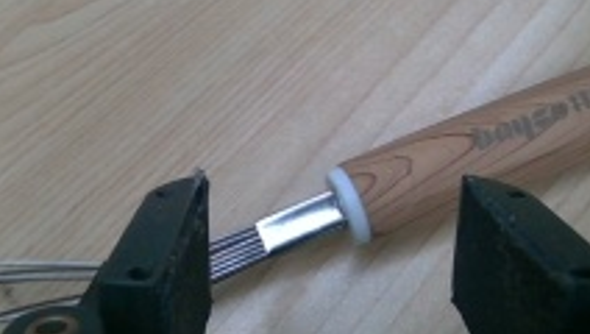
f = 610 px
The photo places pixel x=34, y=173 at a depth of 178 mm.
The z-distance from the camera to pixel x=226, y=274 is 148 mm.
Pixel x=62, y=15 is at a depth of 199 mm.
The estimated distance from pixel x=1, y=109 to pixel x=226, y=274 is 96 mm.
